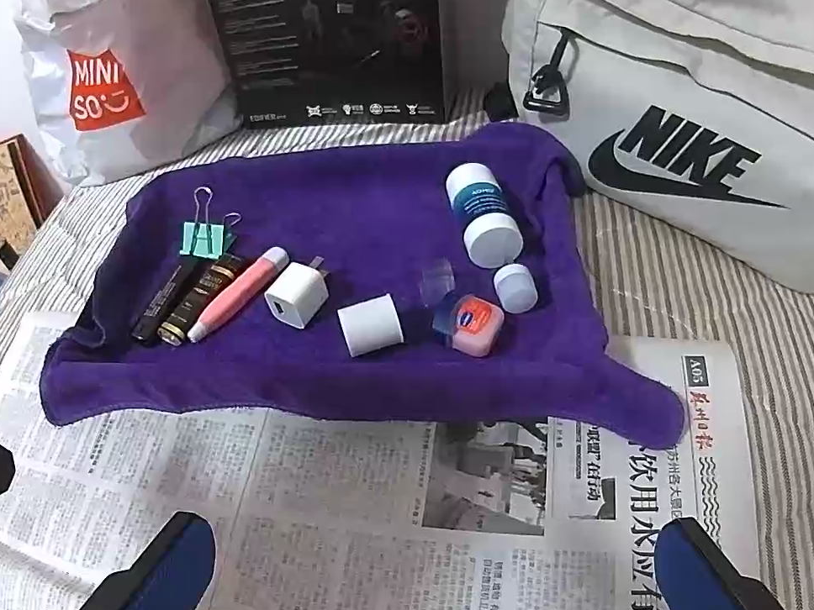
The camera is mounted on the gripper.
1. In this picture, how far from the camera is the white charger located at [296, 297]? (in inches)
Around 11.7in.
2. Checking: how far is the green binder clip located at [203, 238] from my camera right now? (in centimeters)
That's 35.4cm.
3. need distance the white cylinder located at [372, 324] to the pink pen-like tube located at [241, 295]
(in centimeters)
My estimate is 10.5cm.
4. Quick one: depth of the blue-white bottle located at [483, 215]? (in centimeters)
The depth is 31.5cm.
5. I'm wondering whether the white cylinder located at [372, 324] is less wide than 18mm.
no
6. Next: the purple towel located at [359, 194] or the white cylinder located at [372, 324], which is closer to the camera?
Looks like the white cylinder.
